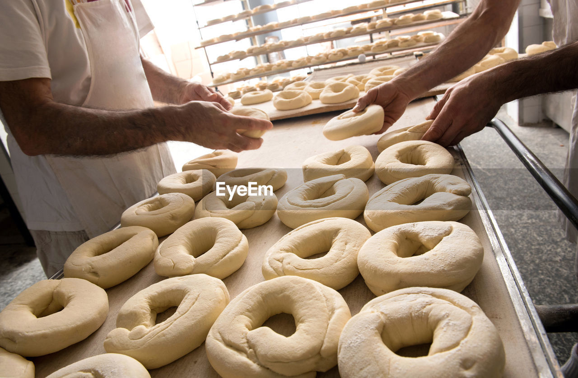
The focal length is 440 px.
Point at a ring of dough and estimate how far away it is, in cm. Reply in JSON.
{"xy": [421, 256], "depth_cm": 55.8}
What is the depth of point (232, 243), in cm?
66.9
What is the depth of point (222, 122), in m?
0.824
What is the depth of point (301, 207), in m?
0.726
